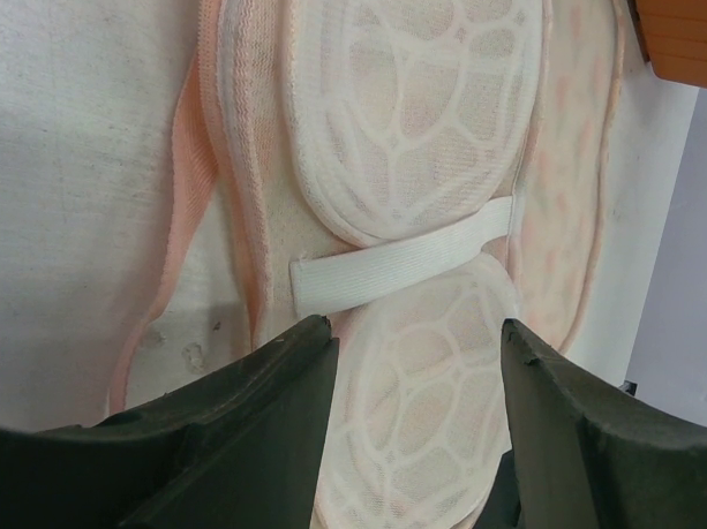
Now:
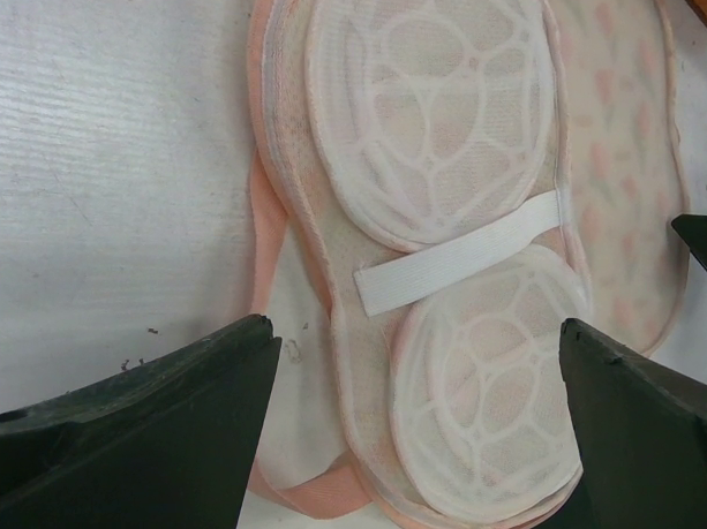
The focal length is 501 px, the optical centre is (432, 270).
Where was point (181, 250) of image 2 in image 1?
[49, 204]
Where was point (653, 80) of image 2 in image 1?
[598, 98]
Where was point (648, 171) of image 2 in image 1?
[578, 188]
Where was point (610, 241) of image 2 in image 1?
[537, 254]
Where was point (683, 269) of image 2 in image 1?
[586, 288]
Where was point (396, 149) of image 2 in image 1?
[362, 115]
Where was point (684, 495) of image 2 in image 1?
on the gripper
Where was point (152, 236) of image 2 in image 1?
[1, 176]
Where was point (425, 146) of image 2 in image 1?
[393, 120]
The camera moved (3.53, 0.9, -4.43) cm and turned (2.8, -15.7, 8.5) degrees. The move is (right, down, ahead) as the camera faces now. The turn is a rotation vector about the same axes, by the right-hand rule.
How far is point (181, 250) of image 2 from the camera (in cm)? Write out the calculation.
Same point in image 1: (49, 204)
Lens distortion: small
Without the rotation = (49, 204) rotated by (-2.8, 15.7, -8.5) degrees = (230, 276)
Parallax in x = 230 - 181 = 49 px
Pixels from centre = 230 - 432 = -202 px
Depth = (focal length * move right - pixels from centre * move ahead) / parallax = (501 * 3.53 - (-202) * (-4.43)) / 49 = (1768.53 - 894.86) / 49 = 873.67 / 49 = 17.8 cm
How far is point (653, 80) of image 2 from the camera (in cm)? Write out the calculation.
Same point in image 1: (598, 98)
Lens distortion: small
Without the rotation = (598, 98) rotated by (-2.8, 15.7, -8.5) degrees = (734, 68)
Parallax in x = 734 - 653 = 81 px
Pixels from centre = 734 - 432 = 302 px
Depth = (focal length * move right - pixels from centre * move ahead) / parallax = (501 * 3.53 - 302 * (-4.43)) / 81 = (1768.53 - (-1337.86)) / 81 = 3106.39 / 81 = 38.4 cm
